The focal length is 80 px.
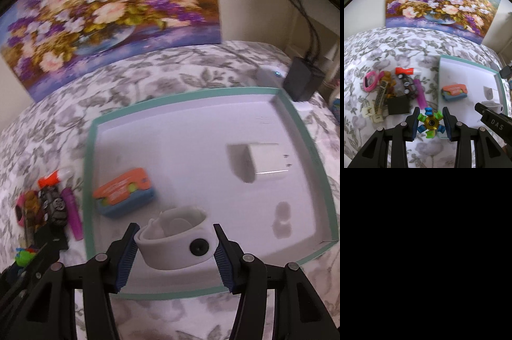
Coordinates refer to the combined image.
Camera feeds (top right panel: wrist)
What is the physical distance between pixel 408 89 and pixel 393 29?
395 mm

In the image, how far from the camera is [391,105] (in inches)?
6.20

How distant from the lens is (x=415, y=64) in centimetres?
24.4

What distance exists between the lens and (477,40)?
0.36m

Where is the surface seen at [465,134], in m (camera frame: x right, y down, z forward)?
(0.035, 0.047, 0.057)

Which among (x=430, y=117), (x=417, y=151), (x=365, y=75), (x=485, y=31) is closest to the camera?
(x=430, y=117)

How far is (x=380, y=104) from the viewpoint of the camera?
0.495 ft

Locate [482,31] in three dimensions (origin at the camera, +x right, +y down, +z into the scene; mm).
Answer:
(307, -310, 297)

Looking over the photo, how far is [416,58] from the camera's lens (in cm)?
25.4

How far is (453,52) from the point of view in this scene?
29.3 cm

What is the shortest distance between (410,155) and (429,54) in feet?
1.03

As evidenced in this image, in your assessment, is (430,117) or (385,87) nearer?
(430,117)

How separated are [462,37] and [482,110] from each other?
422 mm

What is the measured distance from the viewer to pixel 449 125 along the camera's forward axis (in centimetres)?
7.6

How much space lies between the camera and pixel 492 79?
0.871 ft

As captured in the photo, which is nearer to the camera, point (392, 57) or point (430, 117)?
point (430, 117)

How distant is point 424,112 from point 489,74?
320mm
